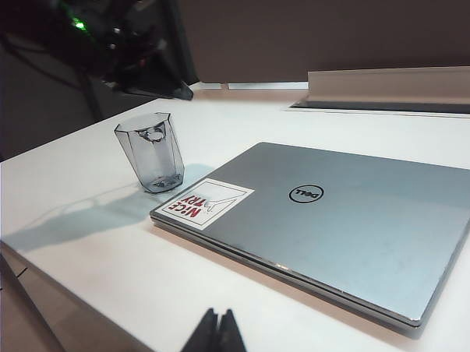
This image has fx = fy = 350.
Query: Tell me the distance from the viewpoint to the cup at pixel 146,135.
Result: About 47.3 centimetres
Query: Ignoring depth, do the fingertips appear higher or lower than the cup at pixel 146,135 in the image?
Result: Lower
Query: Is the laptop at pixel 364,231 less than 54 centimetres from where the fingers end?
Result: Yes
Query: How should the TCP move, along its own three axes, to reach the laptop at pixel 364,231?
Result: Right 10.8 centimetres / down 12.9 centimetres / forward 20.1 centimetres
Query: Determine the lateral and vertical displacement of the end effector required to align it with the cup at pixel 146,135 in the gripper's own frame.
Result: Left 14.3 centimetres / down 10.9 centimetres
